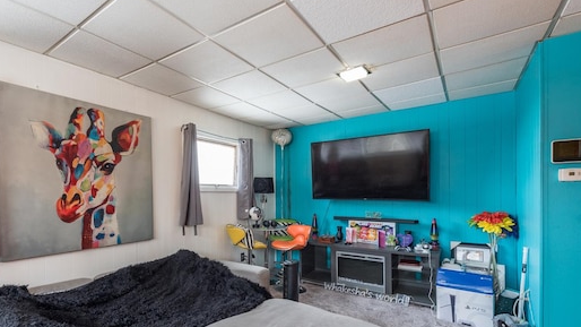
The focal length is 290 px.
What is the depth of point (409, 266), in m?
3.723
